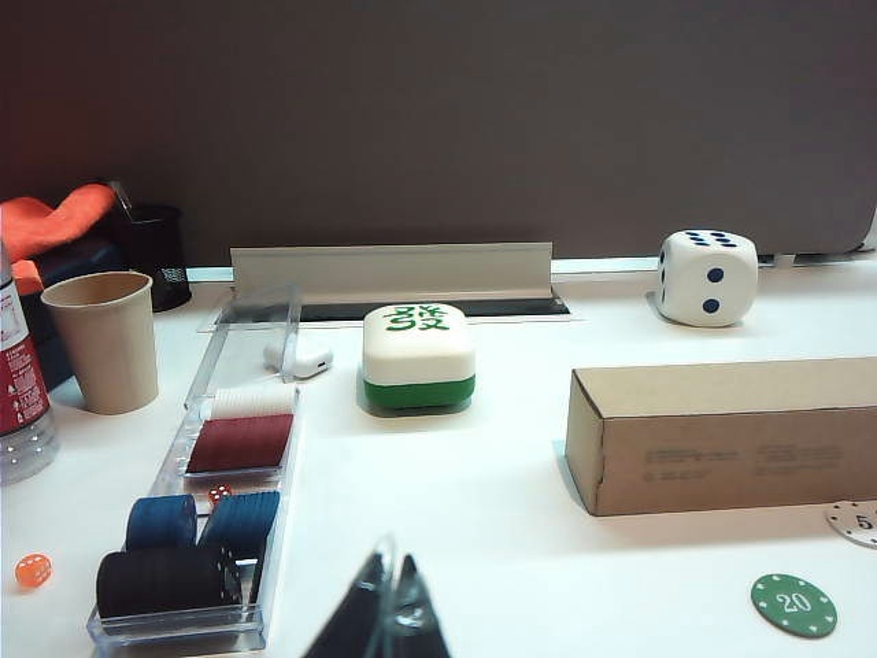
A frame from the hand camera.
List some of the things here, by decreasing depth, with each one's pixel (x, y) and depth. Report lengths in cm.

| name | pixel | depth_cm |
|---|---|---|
| black mesh pen holder | [152, 247] | 64.9 |
| large white die | [706, 277] | 60.7 |
| clear plastic chip case | [233, 358] | 55.4 |
| brown paper cup | [103, 321] | 44.1 |
| plastic bottle | [29, 444] | 39.7 |
| small red die | [217, 494] | 36.7 |
| brown cardboard box | [650, 439] | 35.1 |
| small orange die | [32, 570] | 31.6 |
| green poker chip | [794, 605] | 30.7 |

